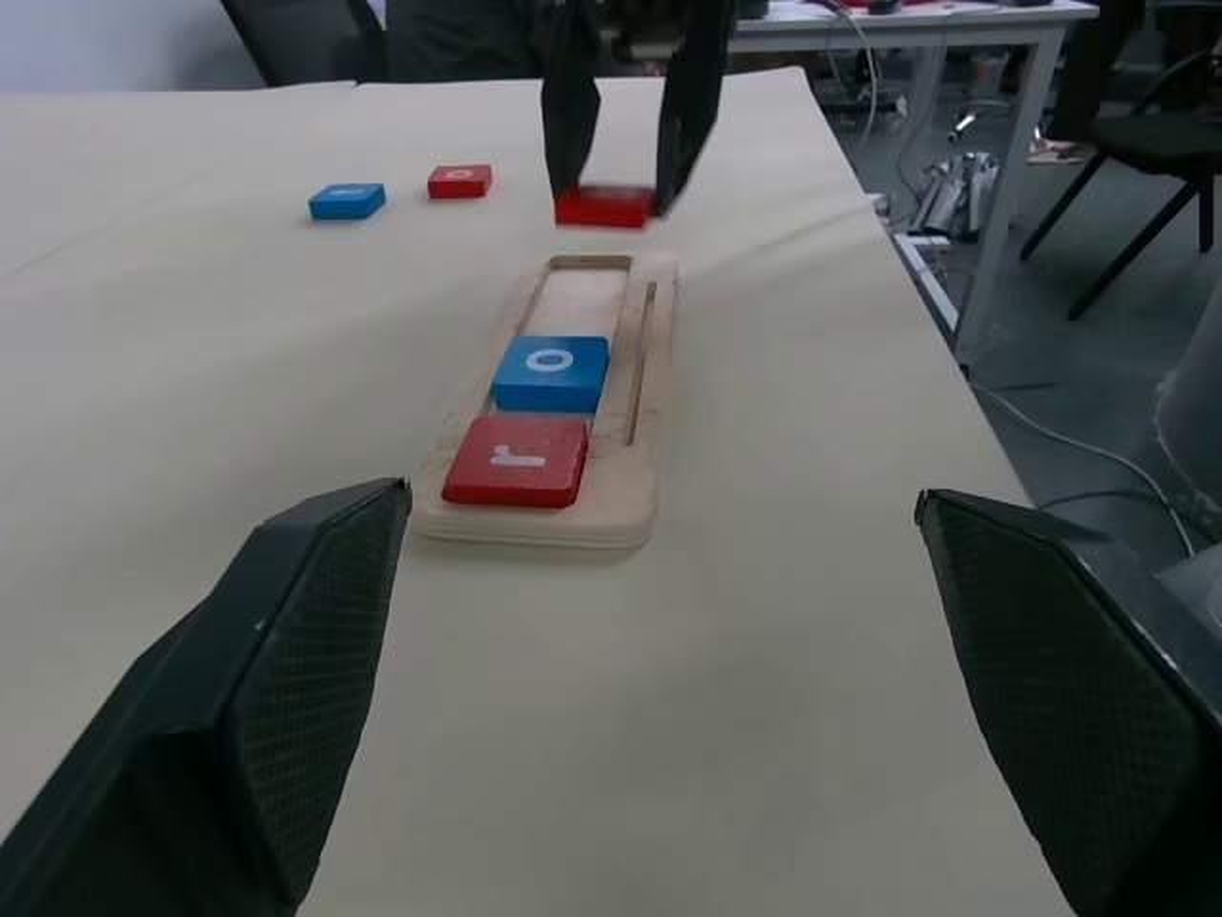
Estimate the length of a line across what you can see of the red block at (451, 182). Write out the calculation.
Actual size ≈ 3.2 cm
Endpoints: (428, 182), (491, 182)
Size in the image = 491 - 428 = 63 px
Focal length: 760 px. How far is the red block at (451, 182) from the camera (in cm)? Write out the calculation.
Distance = focal length * actual size / size in the image = 760 * 3.2 / 63 = 38.6 cm
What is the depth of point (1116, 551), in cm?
7.2
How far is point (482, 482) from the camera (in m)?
0.173
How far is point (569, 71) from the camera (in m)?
0.257
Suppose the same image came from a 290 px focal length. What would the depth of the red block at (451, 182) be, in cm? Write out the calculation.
Distance = focal length * actual size / size in the image = 290 * 3.2 / 63 = 14.7 cm
